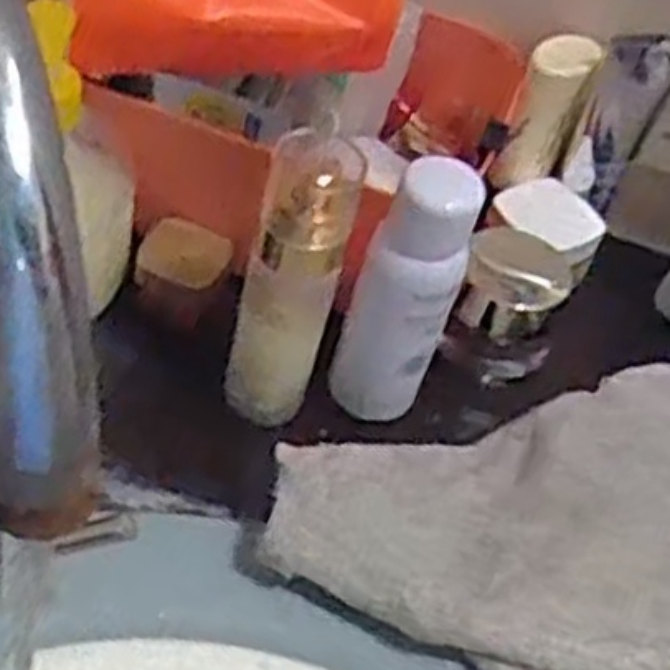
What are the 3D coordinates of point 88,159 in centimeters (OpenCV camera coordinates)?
(-12.1, -8.7, 56.0)

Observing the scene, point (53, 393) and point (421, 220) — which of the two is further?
point (421, 220)

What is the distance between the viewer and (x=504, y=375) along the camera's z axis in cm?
62.2

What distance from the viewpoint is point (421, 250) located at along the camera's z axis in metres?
0.511

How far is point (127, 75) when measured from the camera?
55.1 cm

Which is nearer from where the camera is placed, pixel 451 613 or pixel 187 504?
pixel 451 613

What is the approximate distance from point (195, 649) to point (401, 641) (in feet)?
0.281

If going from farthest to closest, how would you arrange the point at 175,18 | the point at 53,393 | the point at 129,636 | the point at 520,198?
the point at 520,198 → the point at 175,18 → the point at 129,636 → the point at 53,393

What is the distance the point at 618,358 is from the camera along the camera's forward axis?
24.15 inches

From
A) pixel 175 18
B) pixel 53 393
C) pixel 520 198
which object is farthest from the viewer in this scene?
pixel 520 198

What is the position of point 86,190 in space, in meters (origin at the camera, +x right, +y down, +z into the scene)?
(-0.123, -0.072, 0.567)

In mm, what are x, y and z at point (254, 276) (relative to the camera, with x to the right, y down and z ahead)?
(-35, -26, 506)

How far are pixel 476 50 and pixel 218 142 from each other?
7.70 inches

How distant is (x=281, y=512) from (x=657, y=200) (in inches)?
13.16

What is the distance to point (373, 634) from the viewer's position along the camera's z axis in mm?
492

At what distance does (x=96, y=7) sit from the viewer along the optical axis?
0.517 meters

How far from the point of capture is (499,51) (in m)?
0.690

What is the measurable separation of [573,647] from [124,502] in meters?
0.201

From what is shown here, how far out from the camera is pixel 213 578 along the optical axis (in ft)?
1.631

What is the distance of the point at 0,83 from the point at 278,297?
1.000 ft

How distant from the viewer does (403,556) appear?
1.634ft

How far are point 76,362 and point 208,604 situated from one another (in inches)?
11.29

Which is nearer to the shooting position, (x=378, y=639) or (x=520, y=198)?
(x=378, y=639)
